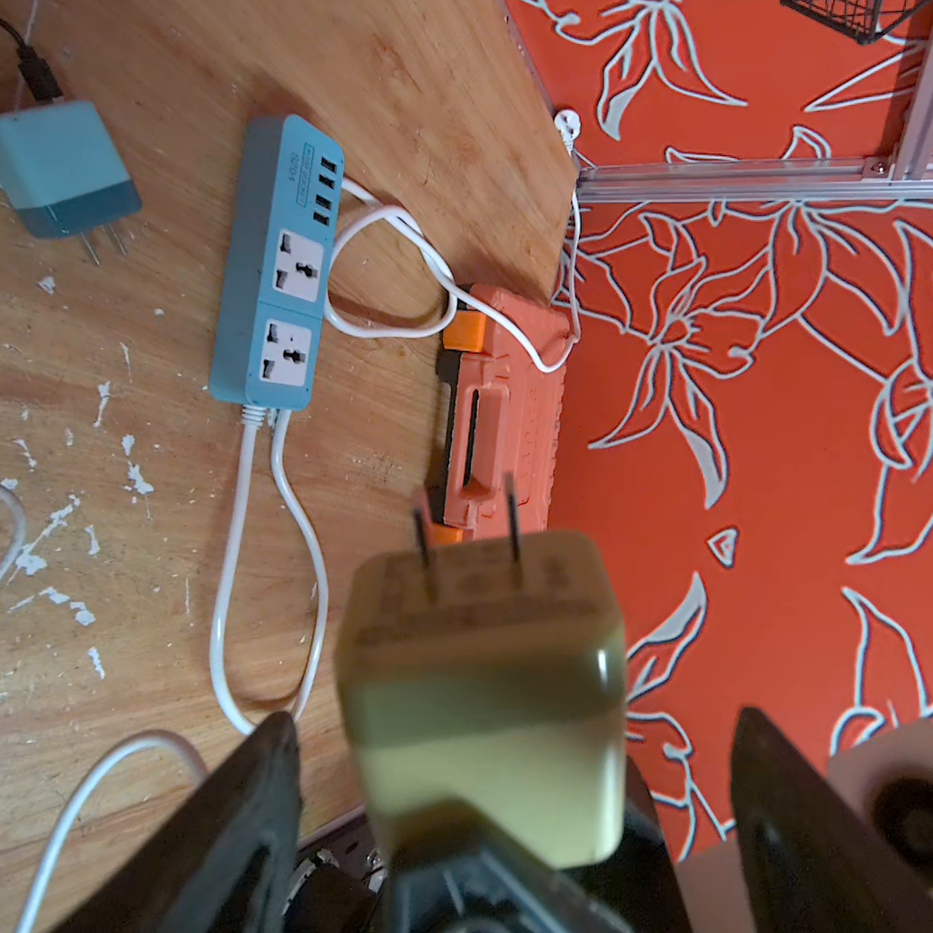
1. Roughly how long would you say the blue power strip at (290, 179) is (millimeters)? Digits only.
157
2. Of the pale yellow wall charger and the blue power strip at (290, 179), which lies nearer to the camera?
pale yellow wall charger
